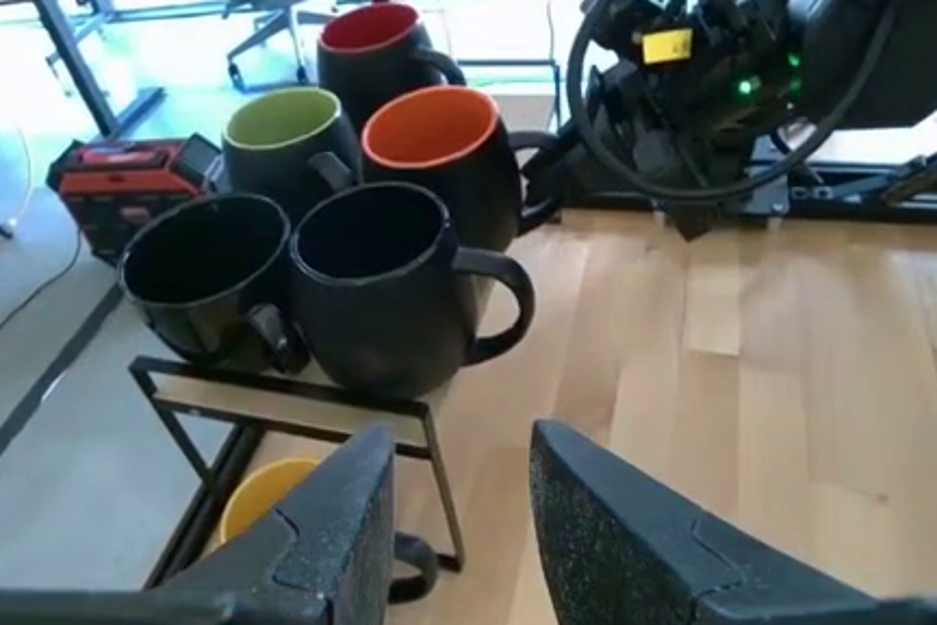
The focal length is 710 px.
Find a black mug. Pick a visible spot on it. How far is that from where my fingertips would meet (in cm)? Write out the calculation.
Where the fingertips would meet: pixel (459, 446), depth ≈ 11.0 cm
Black mug: pixel (384, 302), depth ≈ 35.0 cm
Ahead = object depth - fingertip depth = 35.0 - 11.0 = 24.0 cm
Right of the fingertips ≈ -1.5 cm
Down from the fingertips ≈ -3.0 cm
Distance = sqrt(ahead^2 + right^2 + down^2) = sqrt(24.0^2 + (-1.5)^2 + (-3.0)^2) = 24.2 cm
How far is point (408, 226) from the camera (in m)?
0.397
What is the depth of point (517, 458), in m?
0.555
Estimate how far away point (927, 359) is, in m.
0.551
